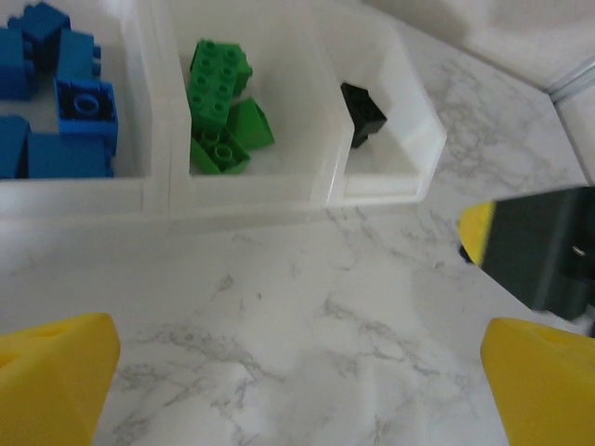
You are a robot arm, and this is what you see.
L/R offset to the green lego at (246, 121) from the tips? Tell me briefly.
Answer:
Estimate: 0.045 meters to the left.
Would moving the gripper 0.1 meters in its pointing direction leave it still before the green lego at (246, 121)? Reply YES or NO.
Answer:
YES
